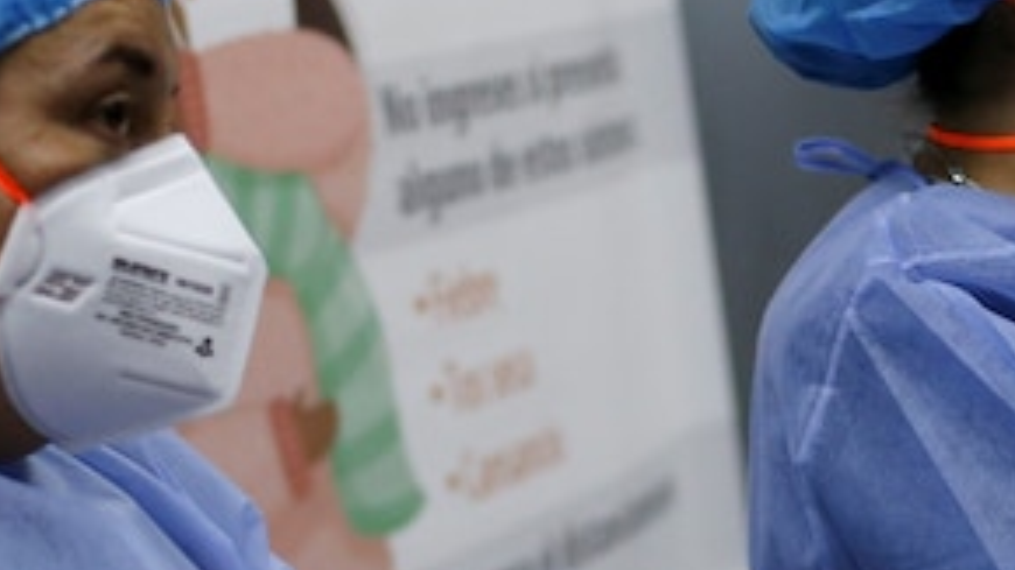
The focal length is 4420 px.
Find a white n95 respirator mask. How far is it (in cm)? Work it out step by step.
Position in the image: (124, 298)
Edge pixels: (47, 435), (201, 162)
Size in pixels = √((201 - 47)² + (435 - 162)²) = 313 px
Real size ≈ 12.4 cm
Depth = focal length · real size / size in pixels = 4420 · 12.4 / 313 = 175.1 cm
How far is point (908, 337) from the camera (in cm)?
197.7
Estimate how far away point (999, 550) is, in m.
1.932
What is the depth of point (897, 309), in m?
1.979
